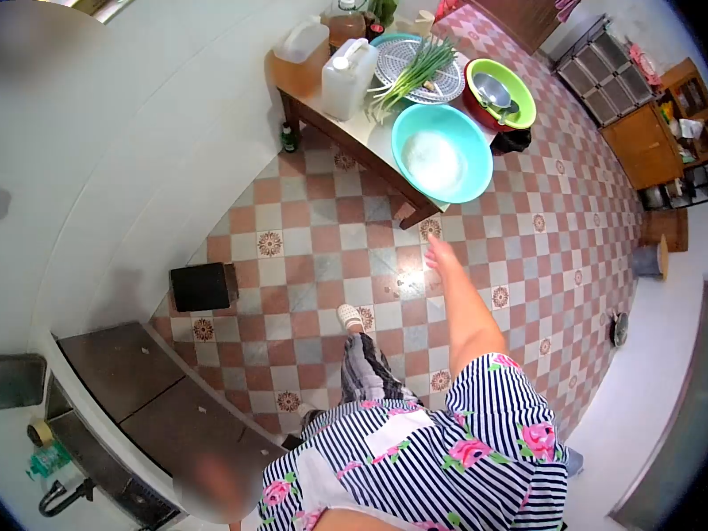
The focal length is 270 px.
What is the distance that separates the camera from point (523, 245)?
1559mm

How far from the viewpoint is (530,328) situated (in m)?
1.525

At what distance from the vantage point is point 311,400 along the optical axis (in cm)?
131.5

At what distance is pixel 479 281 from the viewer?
144.6 cm

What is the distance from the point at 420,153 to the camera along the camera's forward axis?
0.897 metres

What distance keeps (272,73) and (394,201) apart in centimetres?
93.3

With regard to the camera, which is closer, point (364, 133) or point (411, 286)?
point (364, 133)

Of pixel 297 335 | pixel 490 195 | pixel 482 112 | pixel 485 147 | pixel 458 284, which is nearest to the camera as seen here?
pixel 458 284

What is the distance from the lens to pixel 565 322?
1606mm

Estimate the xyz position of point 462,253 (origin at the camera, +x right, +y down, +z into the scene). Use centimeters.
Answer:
(62.0, -6.5, 146.5)

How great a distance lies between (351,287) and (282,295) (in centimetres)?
35.0

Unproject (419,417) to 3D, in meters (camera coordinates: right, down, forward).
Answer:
(0.078, 0.177, 0.274)

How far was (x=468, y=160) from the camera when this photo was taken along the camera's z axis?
0.871m

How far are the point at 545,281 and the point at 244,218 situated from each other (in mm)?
1989

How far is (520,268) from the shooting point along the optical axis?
1541 mm

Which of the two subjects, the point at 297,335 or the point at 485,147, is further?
the point at 297,335

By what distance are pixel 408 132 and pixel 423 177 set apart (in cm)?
16.9

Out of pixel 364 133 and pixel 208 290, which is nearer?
pixel 364 133

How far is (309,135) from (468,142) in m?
0.905

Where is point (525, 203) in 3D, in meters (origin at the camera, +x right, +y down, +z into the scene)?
(1.200, -0.406, 1.586)

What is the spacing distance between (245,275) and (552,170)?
232.9 centimetres

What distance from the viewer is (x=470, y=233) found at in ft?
4.921

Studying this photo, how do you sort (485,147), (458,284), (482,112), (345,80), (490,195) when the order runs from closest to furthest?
(458,284) < (345,80) < (485,147) < (482,112) < (490,195)
